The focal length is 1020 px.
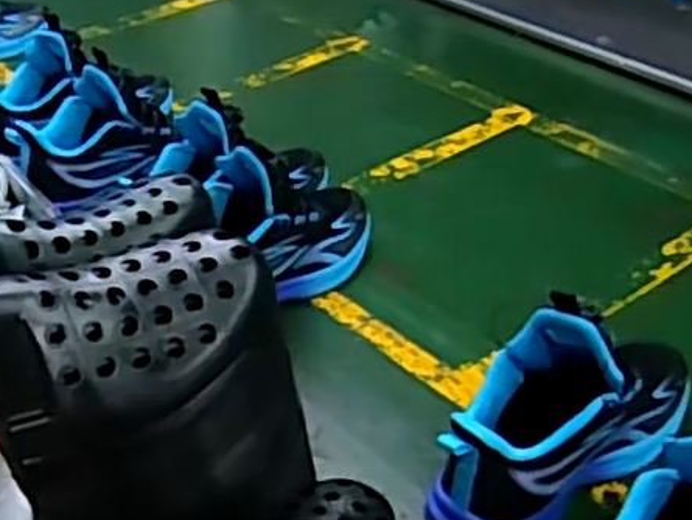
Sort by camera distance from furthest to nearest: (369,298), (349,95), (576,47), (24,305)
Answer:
(576,47)
(349,95)
(369,298)
(24,305)

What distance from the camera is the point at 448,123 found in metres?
1.315

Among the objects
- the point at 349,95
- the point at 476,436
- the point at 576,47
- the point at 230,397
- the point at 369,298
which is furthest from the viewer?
the point at 576,47

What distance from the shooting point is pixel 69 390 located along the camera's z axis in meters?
0.454

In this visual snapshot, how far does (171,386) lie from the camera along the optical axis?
1.616ft

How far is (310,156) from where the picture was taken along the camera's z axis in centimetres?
111.8

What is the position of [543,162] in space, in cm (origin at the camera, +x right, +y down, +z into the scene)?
(23.0, -11.4, 121.8)

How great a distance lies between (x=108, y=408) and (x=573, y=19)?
57.20 inches

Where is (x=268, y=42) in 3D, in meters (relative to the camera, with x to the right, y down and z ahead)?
(-0.173, -0.479, 2.250)

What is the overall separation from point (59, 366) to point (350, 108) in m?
0.963

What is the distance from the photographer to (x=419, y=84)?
4.580 ft

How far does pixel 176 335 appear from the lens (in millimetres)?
487

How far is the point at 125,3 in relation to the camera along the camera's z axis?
219.1 cm

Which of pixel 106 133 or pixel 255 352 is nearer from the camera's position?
pixel 255 352

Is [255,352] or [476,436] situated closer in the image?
[255,352]

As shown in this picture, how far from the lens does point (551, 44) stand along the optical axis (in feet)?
5.203

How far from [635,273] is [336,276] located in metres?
0.298

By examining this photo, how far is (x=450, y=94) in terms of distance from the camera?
4.516 feet

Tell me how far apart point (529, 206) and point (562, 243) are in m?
0.075

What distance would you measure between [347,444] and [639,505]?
10.39 inches

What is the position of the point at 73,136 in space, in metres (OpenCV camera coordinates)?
(-0.299, -0.136, 1.101)

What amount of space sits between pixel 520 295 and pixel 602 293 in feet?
0.260

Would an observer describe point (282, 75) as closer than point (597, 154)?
No
